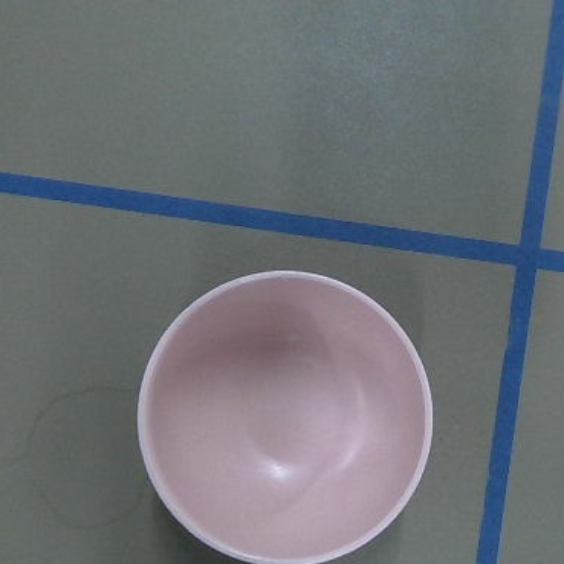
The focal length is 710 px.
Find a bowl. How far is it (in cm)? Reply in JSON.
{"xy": [285, 405], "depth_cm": 34.9}
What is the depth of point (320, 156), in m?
0.351
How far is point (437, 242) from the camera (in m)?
0.350
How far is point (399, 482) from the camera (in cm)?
29.9
